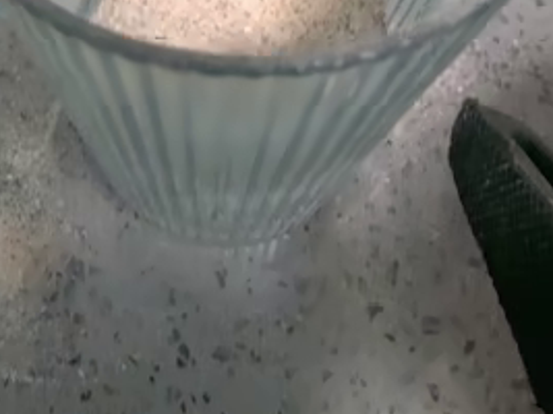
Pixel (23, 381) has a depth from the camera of 15.8 cm.
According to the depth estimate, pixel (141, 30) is 18.5 cm from the camera.
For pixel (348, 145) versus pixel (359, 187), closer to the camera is pixel (348, 145).
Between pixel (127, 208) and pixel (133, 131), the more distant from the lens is pixel (127, 208).
